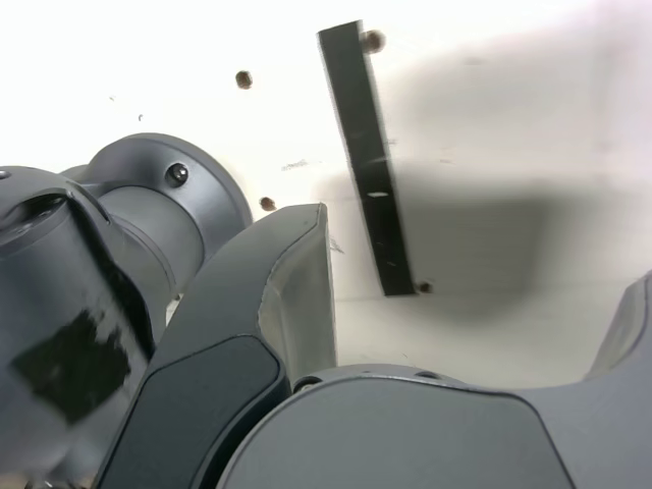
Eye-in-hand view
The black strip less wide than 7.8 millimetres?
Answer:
No
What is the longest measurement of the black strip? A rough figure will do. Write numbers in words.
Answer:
One hundred forty-eight millimetres
